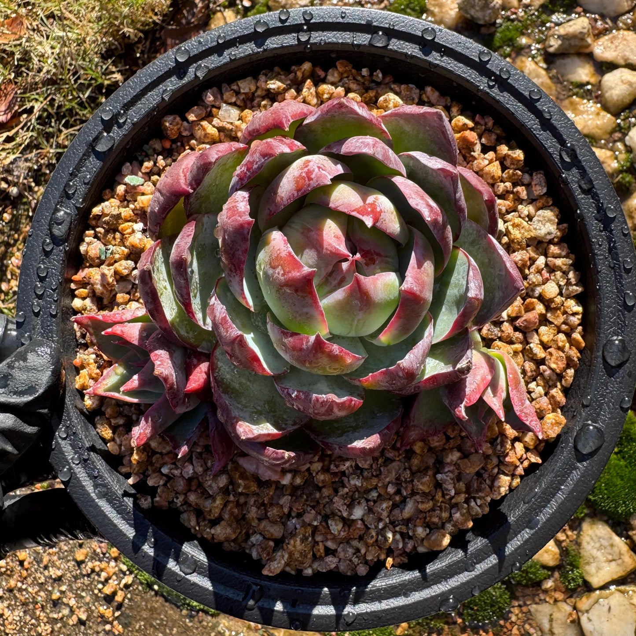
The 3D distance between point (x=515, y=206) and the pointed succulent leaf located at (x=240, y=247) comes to 4.1 inches.
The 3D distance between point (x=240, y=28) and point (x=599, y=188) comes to 4.6 inches.
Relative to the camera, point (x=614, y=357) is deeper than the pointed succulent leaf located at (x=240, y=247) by 1.7 inches.
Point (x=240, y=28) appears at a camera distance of 11.8 inches.
